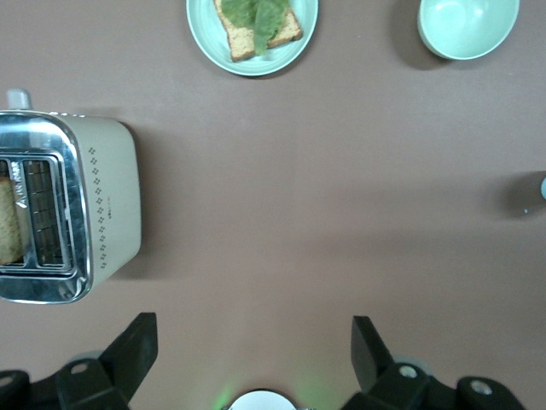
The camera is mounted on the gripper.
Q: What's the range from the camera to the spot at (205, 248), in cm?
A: 60.4 centimeters
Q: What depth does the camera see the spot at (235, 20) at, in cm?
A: 49.4 centimeters
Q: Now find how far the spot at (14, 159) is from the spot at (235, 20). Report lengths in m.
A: 0.352 meters
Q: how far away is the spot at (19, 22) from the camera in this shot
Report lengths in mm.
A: 531 millimeters
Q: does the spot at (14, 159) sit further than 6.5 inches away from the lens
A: Yes
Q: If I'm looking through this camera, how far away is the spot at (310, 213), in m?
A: 0.584 meters
